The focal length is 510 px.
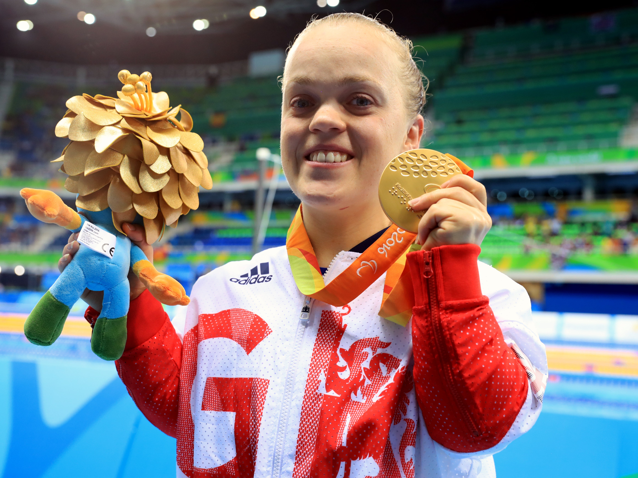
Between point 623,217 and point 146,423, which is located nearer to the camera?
point 146,423

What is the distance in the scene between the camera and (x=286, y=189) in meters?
13.8

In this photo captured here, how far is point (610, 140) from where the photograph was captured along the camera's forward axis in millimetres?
11425

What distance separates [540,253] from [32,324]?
10.4m

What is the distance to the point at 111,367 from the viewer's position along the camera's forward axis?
10.1 feet

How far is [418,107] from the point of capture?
0.97 m

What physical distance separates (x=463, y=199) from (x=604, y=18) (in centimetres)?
1668

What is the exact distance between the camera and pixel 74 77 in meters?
19.0

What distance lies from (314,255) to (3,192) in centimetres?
1838

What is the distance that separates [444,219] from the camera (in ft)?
2.17

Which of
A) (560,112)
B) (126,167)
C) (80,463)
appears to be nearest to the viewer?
(126,167)

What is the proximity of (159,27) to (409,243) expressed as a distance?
1703cm

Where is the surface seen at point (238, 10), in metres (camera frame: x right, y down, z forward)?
(-2.31, -6.53, 14.42)

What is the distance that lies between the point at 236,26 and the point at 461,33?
7334 mm

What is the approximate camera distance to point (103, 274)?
80 cm

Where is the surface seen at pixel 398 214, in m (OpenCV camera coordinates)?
(0.12, -0.04, 0.76)

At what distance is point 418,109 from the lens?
975 millimetres

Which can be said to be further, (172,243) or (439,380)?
(172,243)

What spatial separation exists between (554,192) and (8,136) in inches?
711

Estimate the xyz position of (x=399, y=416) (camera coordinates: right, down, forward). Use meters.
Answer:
(0.12, 0.27, 0.78)

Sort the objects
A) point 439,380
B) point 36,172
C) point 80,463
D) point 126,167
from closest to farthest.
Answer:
1. point 439,380
2. point 126,167
3. point 80,463
4. point 36,172

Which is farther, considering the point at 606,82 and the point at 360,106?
the point at 606,82

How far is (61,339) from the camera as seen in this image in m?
5.00
